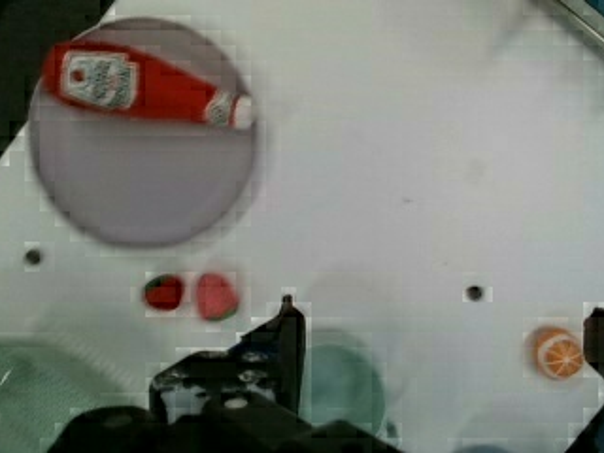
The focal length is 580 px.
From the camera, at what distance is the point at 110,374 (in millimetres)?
587

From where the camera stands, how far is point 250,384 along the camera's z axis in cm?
10.9

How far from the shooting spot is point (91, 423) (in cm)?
9.4

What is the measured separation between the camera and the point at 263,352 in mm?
123

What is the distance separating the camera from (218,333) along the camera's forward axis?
0.581 m

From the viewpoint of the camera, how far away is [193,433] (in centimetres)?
10.1

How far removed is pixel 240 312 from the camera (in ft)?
1.896

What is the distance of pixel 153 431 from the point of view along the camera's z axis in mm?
94
